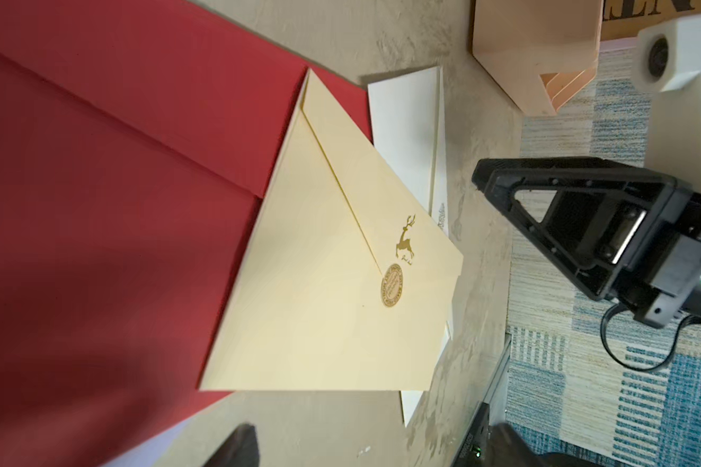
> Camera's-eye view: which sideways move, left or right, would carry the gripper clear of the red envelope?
right
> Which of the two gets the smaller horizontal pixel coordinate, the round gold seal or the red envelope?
the red envelope
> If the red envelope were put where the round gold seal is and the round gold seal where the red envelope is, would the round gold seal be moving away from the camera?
no
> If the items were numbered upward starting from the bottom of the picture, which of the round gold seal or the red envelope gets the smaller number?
the round gold seal
